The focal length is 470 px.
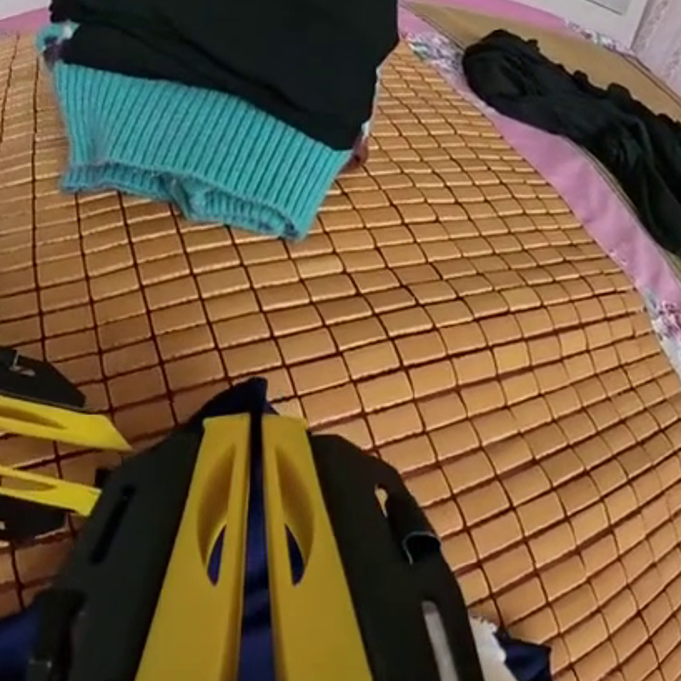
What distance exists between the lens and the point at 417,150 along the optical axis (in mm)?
527

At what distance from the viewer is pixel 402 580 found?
0.072 m

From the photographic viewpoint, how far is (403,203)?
46.1cm

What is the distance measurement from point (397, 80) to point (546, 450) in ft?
1.760

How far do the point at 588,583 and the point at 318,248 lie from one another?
1.118ft

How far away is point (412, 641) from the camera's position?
0.061 m

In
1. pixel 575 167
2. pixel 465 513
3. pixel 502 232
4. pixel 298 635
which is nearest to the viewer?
pixel 298 635

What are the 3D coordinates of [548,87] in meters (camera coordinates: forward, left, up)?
(0.660, -0.334, 0.399)

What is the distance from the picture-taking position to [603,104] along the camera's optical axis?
64.2cm

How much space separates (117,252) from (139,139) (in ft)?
0.305

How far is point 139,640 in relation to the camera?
0.055 m

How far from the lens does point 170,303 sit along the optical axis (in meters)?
0.335

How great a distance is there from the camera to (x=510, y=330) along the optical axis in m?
0.388

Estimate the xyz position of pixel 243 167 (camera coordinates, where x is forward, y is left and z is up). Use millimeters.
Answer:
(342, 69, 133)

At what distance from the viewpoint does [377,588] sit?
0.070 metres

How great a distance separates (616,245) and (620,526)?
0.359 m

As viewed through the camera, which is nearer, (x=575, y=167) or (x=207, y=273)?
(x=207, y=273)

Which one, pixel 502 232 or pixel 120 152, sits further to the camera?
pixel 502 232

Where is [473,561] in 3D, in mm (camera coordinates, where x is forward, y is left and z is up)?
(287, -94, -144)

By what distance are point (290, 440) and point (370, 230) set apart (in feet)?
1.142

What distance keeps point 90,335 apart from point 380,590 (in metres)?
0.306

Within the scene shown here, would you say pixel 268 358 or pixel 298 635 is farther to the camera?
pixel 268 358

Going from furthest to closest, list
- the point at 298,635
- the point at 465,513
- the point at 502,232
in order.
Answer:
the point at 502,232, the point at 465,513, the point at 298,635
